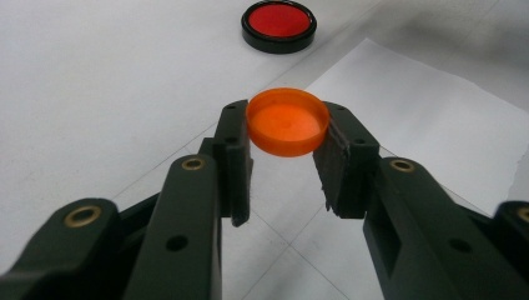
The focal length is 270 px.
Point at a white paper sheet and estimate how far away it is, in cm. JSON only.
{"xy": [439, 121], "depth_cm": 20.0}
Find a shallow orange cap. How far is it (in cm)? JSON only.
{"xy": [287, 115], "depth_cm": 10.5}
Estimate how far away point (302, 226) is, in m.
0.153
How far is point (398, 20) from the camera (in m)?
0.275
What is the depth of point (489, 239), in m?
0.066
